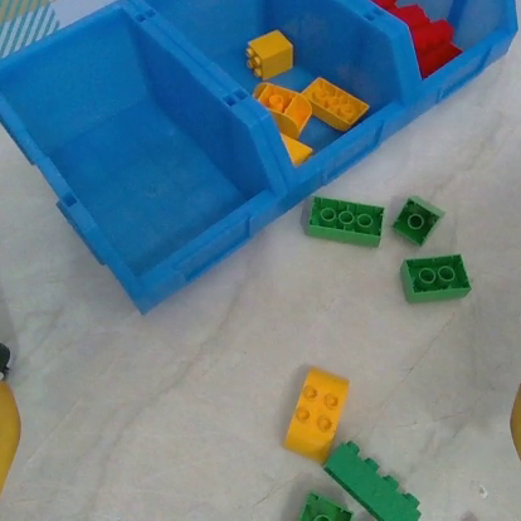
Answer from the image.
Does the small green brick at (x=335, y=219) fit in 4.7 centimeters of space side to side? yes
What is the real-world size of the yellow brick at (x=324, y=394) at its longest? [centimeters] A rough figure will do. 6 centimeters
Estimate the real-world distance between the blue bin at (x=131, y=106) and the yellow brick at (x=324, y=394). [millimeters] 355 millimeters
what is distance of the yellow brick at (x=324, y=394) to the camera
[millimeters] 361 millimeters
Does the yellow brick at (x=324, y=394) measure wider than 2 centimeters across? yes
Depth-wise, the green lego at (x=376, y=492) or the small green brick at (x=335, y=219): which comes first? the green lego
